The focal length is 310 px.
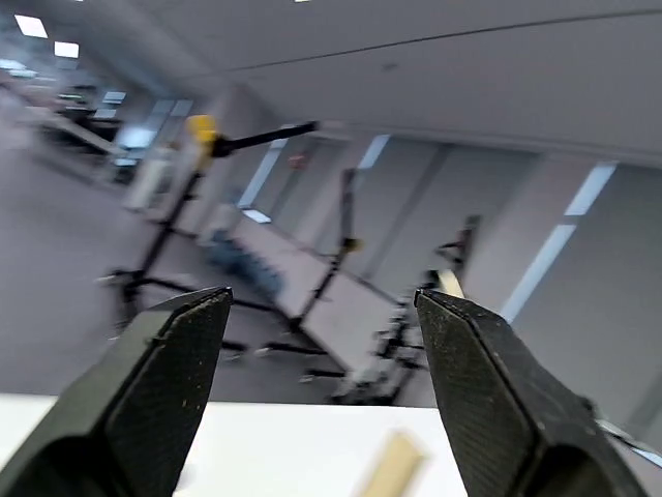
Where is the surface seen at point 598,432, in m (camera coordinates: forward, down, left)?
(0.050, 0.026, -0.043)

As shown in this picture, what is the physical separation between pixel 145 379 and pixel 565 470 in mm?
73

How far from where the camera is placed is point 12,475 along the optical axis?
38 mm

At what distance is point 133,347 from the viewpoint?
0.060 m

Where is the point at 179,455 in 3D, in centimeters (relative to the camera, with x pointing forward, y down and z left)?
(7.2, 4.2, 3.5)

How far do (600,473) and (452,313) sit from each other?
3.7 cm

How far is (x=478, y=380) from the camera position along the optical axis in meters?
0.065

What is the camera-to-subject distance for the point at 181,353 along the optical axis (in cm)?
6.9

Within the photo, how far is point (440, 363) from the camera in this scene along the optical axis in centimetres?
8.3

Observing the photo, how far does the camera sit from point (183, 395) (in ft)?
0.229

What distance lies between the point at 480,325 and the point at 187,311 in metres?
0.066

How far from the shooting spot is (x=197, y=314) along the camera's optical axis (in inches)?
3.01

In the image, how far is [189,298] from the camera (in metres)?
0.081

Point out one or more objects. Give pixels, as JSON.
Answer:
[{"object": "tabletop", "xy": [290, 451]}]
